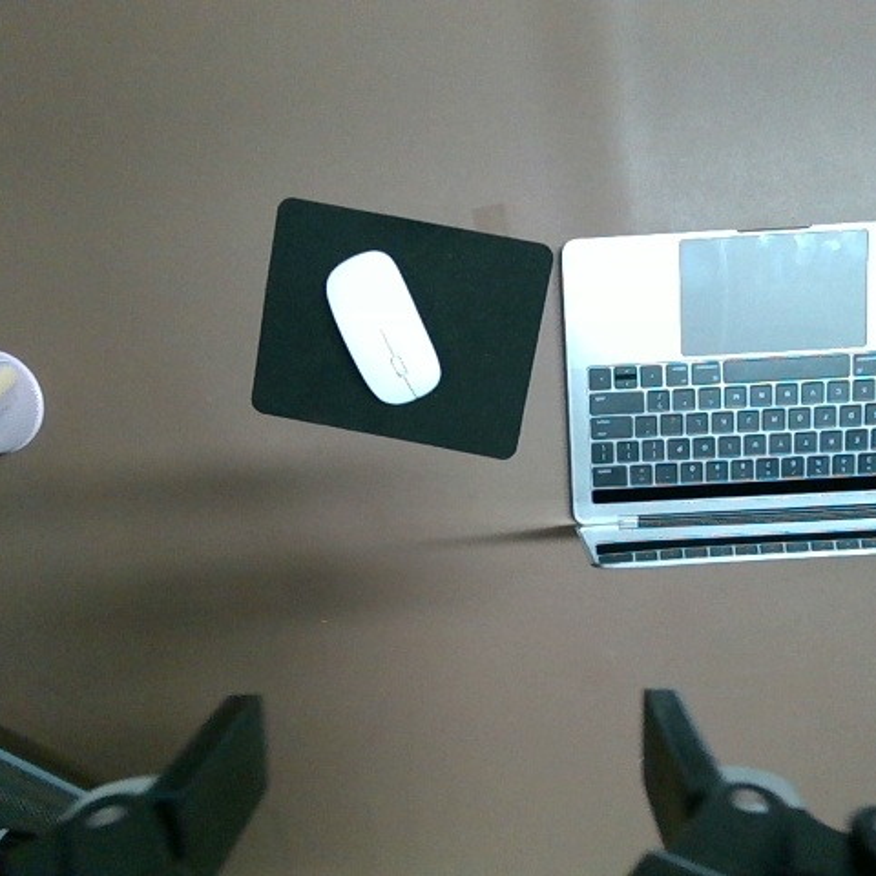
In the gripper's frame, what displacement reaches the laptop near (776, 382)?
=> Right by 212mm, then up by 77mm, then forward by 361mm.
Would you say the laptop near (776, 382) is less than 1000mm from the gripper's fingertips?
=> Yes.
